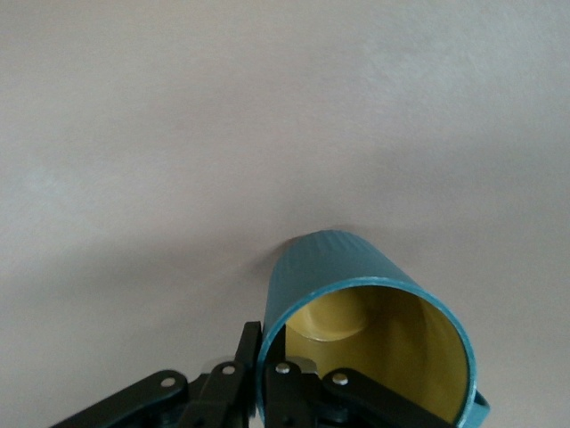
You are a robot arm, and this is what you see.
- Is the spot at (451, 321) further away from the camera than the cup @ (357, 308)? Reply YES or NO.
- NO
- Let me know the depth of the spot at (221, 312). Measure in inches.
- 9.6 in.
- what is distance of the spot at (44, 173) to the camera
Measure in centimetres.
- The spot at (44, 173) sits about 23.3 cm away.
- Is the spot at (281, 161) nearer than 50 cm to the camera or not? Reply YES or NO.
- YES
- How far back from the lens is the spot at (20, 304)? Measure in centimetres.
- Somewhere near 24.8 cm.
